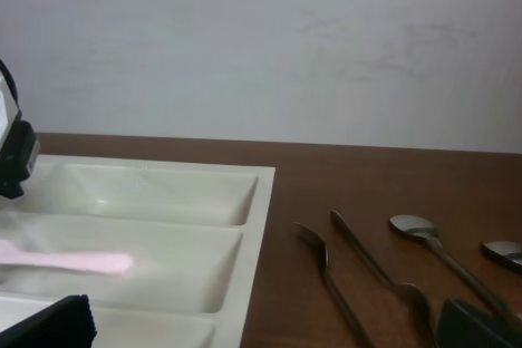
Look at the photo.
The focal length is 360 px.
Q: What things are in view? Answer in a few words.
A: White divided tray, pink utensil, metal cutlery, brown table, gripper fingers
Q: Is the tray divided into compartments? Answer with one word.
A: Yes
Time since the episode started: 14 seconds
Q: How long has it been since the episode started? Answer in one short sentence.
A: It has been 14 seconds since the episode started.
Q: from the fingertips, is the point near column 340, row 300 under 50 centimeters away
Return JSON.
A: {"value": true}
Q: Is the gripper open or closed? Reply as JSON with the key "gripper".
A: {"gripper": "open"}
